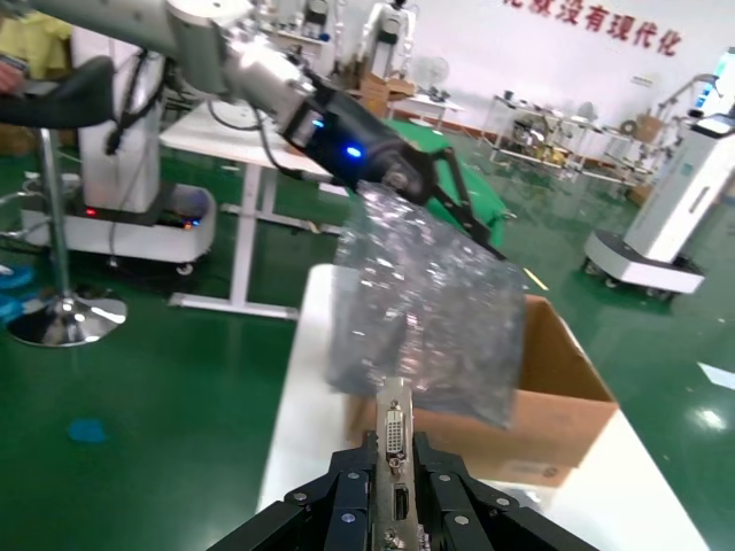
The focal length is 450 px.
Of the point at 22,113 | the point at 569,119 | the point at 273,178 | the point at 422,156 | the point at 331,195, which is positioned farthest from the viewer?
the point at 569,119

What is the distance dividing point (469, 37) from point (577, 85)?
174.3cm

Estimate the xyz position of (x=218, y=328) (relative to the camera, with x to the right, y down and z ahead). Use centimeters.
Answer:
(-60.6, 20.3, 180.3)

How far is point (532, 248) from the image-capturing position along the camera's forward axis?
3.456 m

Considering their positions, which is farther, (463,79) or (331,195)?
(463,79)

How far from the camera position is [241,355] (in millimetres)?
1708

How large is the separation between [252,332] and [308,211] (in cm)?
131.5

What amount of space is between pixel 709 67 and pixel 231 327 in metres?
7.720

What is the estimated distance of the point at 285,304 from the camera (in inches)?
80.75

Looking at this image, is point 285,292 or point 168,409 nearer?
point 168,409

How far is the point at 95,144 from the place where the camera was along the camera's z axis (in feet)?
5.642

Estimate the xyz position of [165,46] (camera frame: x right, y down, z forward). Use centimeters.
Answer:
(-20.8, -23.7, 45.5)

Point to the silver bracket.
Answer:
(395, 442)

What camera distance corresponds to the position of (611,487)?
649 millimetres

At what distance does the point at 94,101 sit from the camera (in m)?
1.276

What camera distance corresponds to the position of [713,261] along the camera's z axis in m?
4.418

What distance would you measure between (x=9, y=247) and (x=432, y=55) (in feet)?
19.004

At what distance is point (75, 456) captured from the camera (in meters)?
1.221
